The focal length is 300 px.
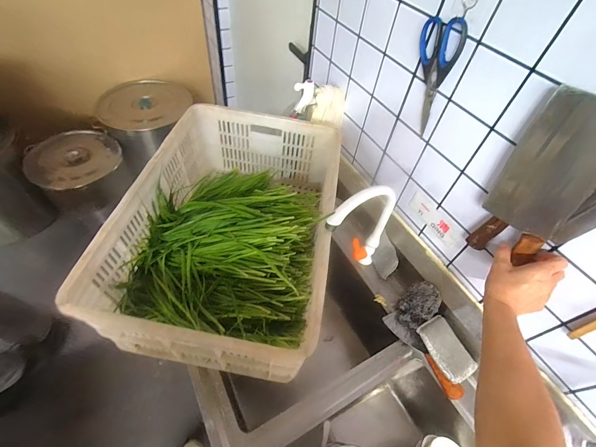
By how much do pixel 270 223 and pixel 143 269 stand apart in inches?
11.65

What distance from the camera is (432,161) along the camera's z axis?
2.179ft

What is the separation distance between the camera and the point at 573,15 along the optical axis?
393 millimetres

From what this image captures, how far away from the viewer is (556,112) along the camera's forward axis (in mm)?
426

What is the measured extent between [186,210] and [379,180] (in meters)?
0.528

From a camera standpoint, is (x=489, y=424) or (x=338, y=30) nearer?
(x=489, y=424)

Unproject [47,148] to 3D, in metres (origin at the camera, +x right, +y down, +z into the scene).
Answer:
(-1.241, -0.369, 1.478)

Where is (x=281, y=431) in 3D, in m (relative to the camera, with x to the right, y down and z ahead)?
(-0.033, 0.404, 0.582)

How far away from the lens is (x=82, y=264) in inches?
19.59

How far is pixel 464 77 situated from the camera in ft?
1.788

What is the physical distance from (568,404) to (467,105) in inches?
23.11

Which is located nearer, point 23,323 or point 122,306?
point 122,306

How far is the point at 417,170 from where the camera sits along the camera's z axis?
0.709 metres

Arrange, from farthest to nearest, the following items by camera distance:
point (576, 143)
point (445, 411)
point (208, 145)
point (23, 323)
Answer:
1. point (23, 323)
2. point (208, 145)
3. point (445, 411)
4. point (576, 143)

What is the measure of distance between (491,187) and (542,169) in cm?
8.6

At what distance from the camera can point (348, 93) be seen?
85.7 centimetres

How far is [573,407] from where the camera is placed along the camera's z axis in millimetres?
550

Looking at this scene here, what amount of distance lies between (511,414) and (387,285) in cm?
47.3

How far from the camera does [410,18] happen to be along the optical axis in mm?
607

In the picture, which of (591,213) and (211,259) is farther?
(211,259)

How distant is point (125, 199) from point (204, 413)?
0.459 metres

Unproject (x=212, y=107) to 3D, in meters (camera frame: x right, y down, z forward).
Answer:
(-0.250, -0.338, 0.868)

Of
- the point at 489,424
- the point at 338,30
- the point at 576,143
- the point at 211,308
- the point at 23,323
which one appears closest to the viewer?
the point at 489,424
